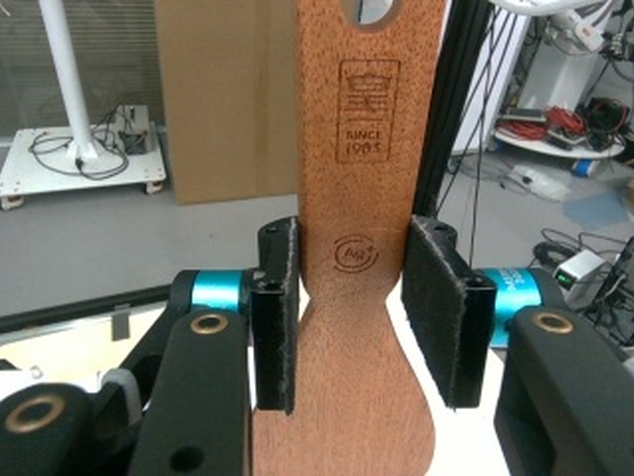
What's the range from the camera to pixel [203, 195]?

180.8 cm

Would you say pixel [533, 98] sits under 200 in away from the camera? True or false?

true

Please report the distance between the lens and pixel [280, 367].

8.0 cm

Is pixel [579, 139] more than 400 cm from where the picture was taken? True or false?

false

